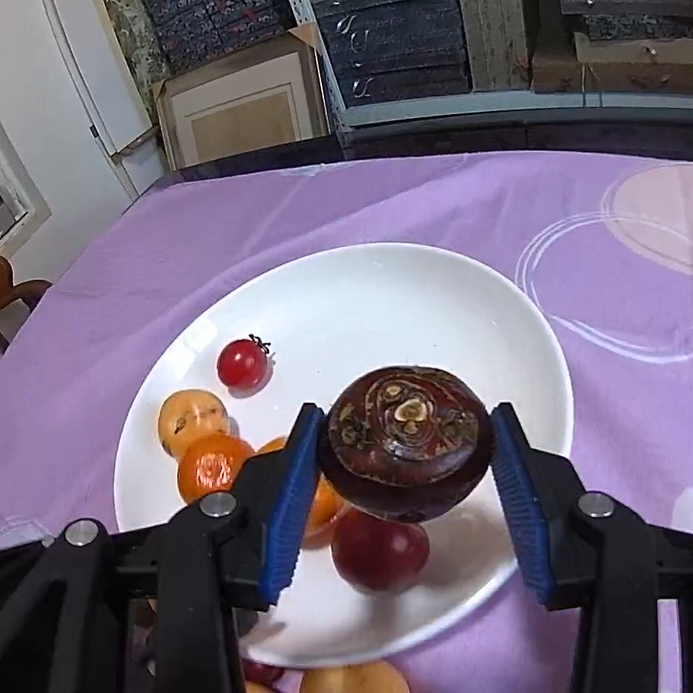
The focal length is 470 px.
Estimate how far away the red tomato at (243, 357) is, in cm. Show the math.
Physical size ≈ 3.2 cm
Endpoints: (243, 338), (243, 389)
Size in pixels = 389 − 338 = 51 px
Distance from the camera = focal length × physical size ÷ size in pixels = 470 × 3.2 ÷ 51 = 29.5 cm
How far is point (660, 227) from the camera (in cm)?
31.1
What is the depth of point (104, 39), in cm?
111.9
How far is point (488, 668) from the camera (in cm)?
14.7
